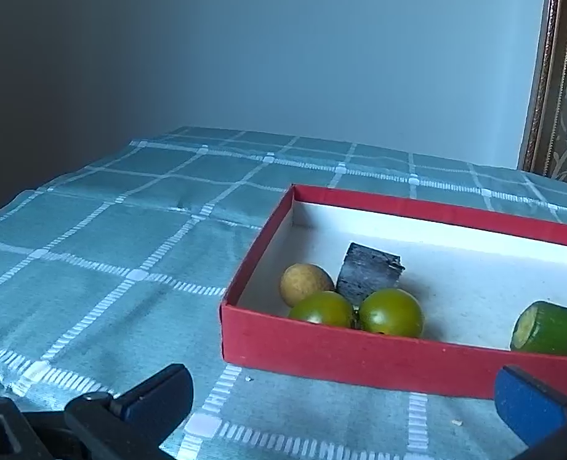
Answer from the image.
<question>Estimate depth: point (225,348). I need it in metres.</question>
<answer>0.213 m.</answer>
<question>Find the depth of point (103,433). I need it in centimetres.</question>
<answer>7.9 cm.</answer>
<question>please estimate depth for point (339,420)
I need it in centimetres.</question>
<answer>18.7 cm.</answer>
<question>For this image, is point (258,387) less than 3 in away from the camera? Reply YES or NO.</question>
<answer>NO.</answer>
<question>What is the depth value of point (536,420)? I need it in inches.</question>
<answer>3.9 in.</answer>
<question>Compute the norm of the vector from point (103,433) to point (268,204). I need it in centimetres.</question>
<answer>35.2 cm.</answer>
